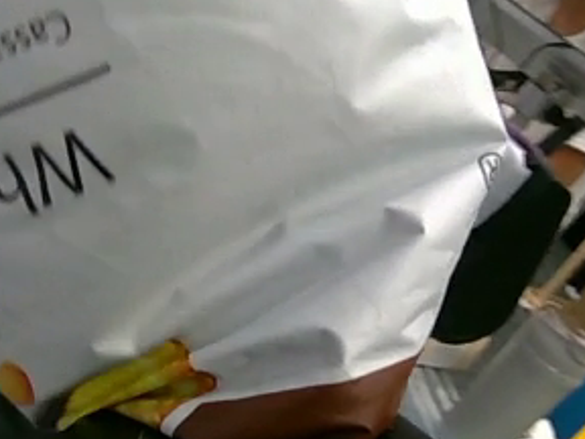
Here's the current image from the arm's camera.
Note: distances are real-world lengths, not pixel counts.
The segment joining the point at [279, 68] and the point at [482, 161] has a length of 3.2 cm.
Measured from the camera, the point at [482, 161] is 10.0 cm away.
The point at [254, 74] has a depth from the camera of 8.1 cm.
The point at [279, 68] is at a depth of 8.2 cm.
